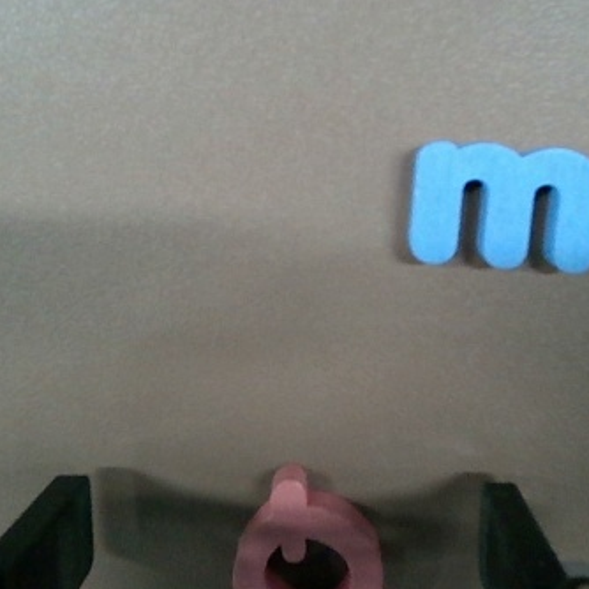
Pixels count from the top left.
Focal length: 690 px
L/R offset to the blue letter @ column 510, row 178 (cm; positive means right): 4
